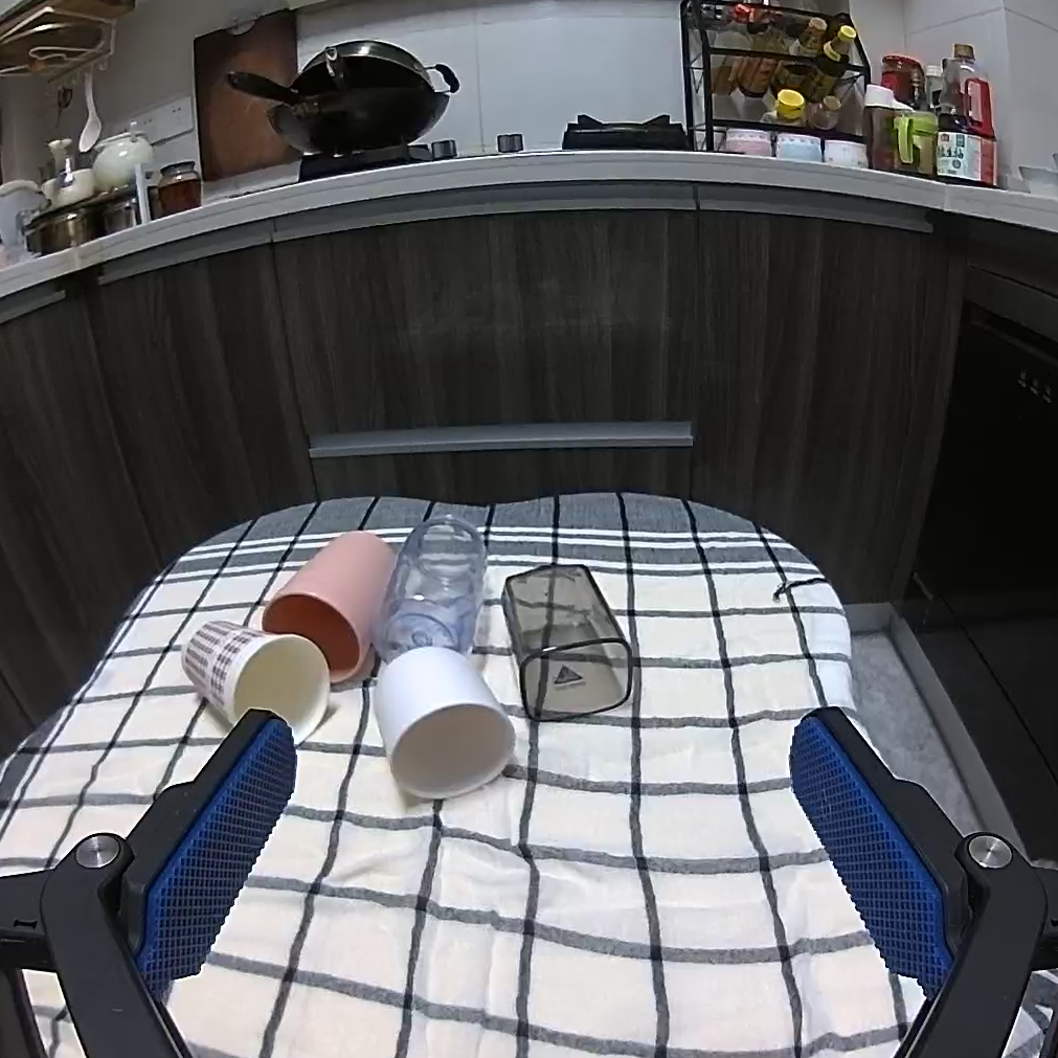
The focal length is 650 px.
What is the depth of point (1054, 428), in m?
0.569
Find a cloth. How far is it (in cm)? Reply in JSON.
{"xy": [586, 916], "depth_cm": 26.3}
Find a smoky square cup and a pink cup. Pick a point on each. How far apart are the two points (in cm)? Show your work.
Smoky square cup: at (565, 645), depth ~ 37.5 cm
Pink cup: at (329, 601), depth ~ 38.2 cm
Difference in the image plane ~ 14.7 cm
Depth difference = 38.2 - 37.5 = 0.7 cm
Straight-line distance = sqrt(difference in the image plane**2 + depth difference**2) = sqrt(14.7**2 + 0.7**2) = 14.7 cm
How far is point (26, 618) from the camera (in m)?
0.728
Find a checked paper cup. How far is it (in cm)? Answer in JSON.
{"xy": [256, 673], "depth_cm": 33.9}
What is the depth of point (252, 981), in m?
0.224
